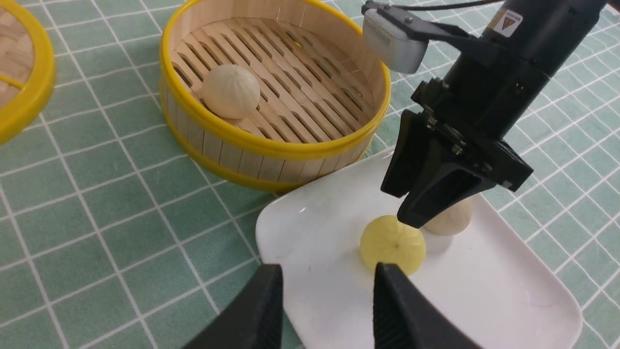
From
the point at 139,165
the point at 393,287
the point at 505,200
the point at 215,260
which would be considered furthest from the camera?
the point at 505,200

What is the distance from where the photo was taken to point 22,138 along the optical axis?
0.37 meters

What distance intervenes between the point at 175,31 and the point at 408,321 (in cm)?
41.0

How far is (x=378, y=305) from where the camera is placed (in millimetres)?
106

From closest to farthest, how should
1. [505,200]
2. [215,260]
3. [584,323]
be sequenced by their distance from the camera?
[215,260] < [584,323] < [505,200]

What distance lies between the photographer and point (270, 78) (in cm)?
45.6

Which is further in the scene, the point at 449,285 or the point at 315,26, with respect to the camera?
the point at 315,26

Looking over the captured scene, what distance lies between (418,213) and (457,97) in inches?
3.43

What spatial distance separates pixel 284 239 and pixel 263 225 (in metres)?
0.03

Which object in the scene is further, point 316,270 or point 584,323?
point 584,323

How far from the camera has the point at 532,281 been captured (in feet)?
1.36

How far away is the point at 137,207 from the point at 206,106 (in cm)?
11.3

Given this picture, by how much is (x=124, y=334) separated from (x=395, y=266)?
0.873 feet

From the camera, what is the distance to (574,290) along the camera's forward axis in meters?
0.43

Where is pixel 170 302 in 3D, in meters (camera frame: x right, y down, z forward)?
(-0.106, 0.092, 0.329)

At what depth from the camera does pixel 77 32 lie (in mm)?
457

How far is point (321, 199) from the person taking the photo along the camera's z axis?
40.4 cm

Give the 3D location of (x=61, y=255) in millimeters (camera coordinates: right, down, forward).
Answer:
(-187, 56, 328)

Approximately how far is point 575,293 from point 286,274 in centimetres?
29.3

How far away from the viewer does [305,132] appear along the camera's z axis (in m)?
0.43

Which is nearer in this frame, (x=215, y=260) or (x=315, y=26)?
(x=215, y=260)

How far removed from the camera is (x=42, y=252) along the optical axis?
0.33 m

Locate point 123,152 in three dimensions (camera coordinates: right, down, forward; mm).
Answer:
(-168, -24, 391)
